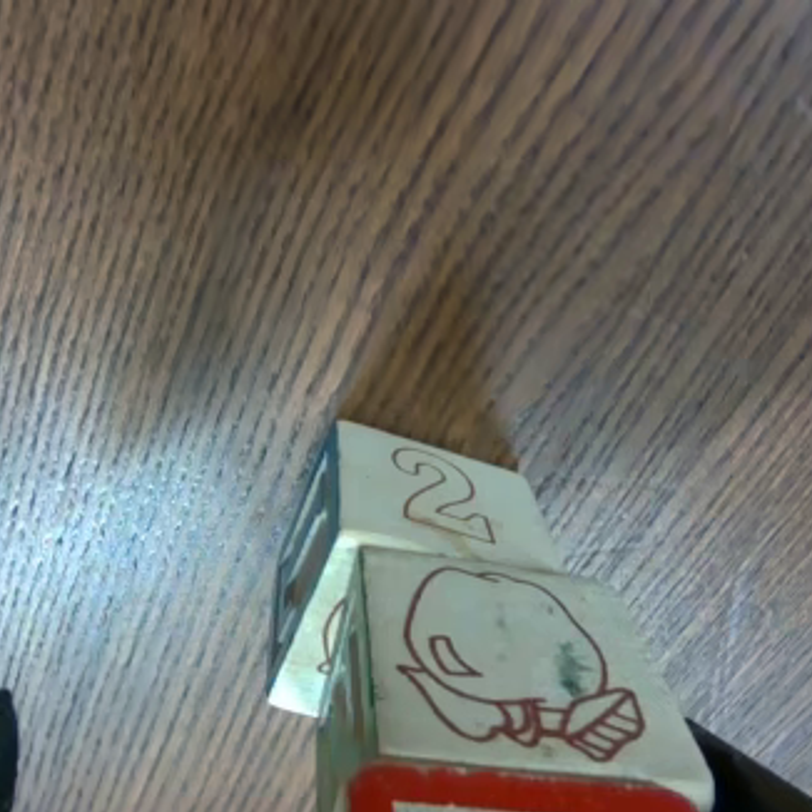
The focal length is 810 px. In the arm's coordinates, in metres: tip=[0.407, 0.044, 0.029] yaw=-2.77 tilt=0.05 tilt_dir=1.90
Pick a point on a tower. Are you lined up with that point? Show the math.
Tower: pixel (494, 651)
Going straight down, the gripper lands at: (322, 697)
Offset right in the picture ≈ 0.017 m
Offset up in the picture ≈ 0.020 m
Picture right, in the arm's axes = (cos(yaw), sin(yaw)) = (cos(-2.77), sin(-2.77)) = (-0.932, -0.363)
Picture up, in the arm's axes = (-sin(yaw), cos(yaw)) = (0.363, -0.932)
Move = offset right * picture right + offset up * picture up = 0.017 * (-0.932, -0.363) + 0.020 * (0.363, -0.932) = (-0.009, -0.025) m
Goal = tip + move = (0.407, 0.044) + (-0.009, -0.025) = (0.398, 0.019) m
Distance to move = sqrt((-0.009)^2 + (-0.025)^2) = 0.027 m
Lined up (within 0.02 m)? 0.027 >= 0.02, so no
